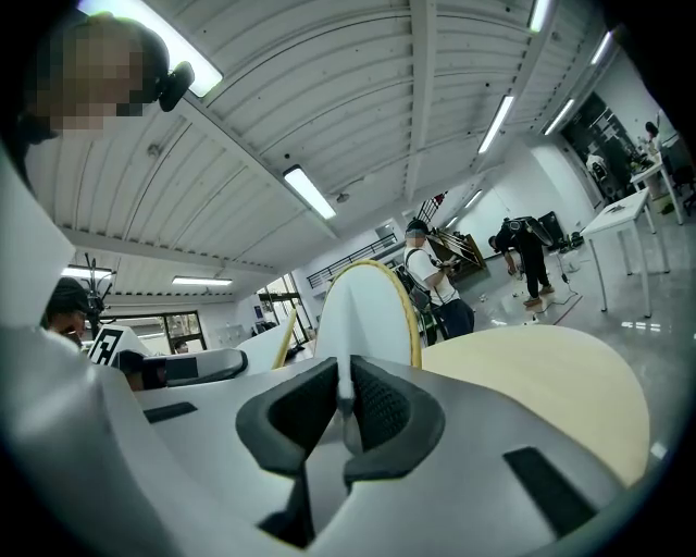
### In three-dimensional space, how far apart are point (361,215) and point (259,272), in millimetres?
Roughly 2838 mm.

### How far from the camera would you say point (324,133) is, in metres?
It's 1.51 m away.

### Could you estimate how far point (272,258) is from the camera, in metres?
It's about 3.85 m away.

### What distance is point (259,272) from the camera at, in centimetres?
Depth: 380 cm.

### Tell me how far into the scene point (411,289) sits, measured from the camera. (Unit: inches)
58 in from the camera.

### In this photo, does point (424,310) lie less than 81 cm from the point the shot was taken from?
no

